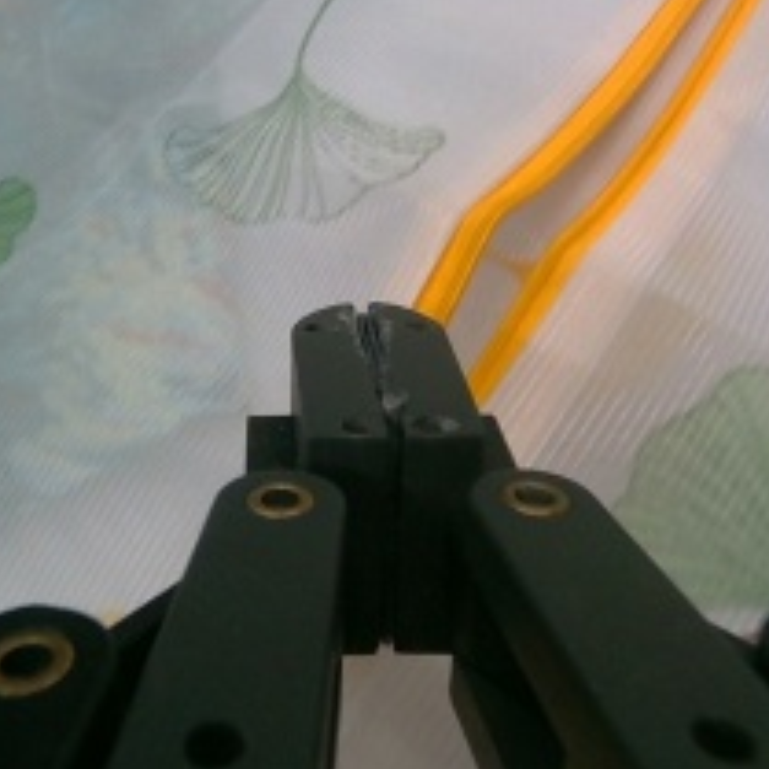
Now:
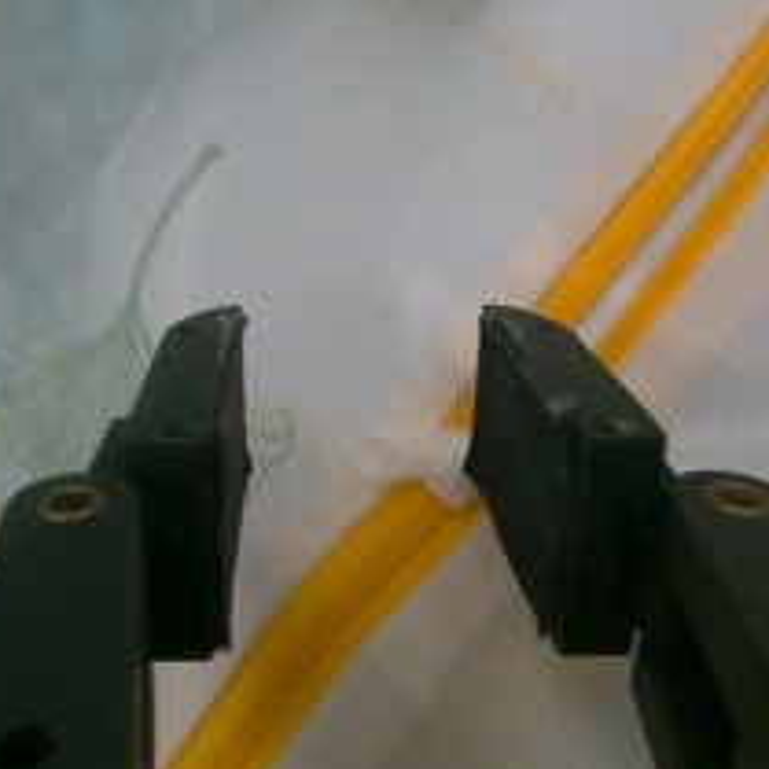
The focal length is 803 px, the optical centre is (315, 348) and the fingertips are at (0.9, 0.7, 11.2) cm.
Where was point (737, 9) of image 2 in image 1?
out of view
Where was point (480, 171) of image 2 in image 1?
[542, 3]
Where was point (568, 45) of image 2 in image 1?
out of view
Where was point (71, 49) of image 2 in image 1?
out of view
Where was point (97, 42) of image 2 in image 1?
out of view
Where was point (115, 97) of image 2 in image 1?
out of view
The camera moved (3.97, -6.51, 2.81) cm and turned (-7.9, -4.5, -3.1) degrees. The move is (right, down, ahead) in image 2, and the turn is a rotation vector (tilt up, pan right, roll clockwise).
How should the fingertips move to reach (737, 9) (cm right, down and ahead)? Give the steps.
Same point in image 1: out of view, so can't triangulate
Depth by eye ~ 13.3 cm
Right of the camera = (x - centre x) * depth / focal length = (737 - 315) * 13.3 / 803 = 7.0 cm
Down from the camera = (y - centre y) * depth / focal length = (9 - 348) * 13.3 / 803 = -5.6 cm
From the fingertips = (right, down, depth) - fingertips = (7.0, -5.6, 13.3) - (0.9, 0.7, 11.2) = (6.1, -6.3, 2.1) cm
If I closed now, would that point be between the fingertips? no
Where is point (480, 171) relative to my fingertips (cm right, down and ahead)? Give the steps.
Same point in image 1: (542, 3)
Lens distortion: small
With the camera's turn undone = (542, 3) rotated by (7.9, 4.5, 3.1) degrees = (655, -133)
Disparity in y = -133 - 171 = -304 px
Pixels from centre = -133 - 348 = -481 px
Depth = (focal length * move down - pixels from centre * move ahead) / disparity = (803 * (-6.51) - (-481) * 2.81) / (-304) = (-5227.53 - (-1351.61)) / (-304) = -3875.92 / (-304) = 12.7 cm
Right of the camera = (x - centre x) * depth / focal length = (480 - 315) * 12.7 / 803 = 2.6 cm
Down from the camera = (y - centre y) * depth / focal length = (171 - 348) * 12.7 / 803 = -2.8 cm
From the fingertips = (right, down, depth) - fingertips = (2.6, -2.8, 12.7) - (0.9, 0.7, 11.2) = (1.7, -3.5, 1.5) cm
If I closed now, would that point be between the fingertips? no
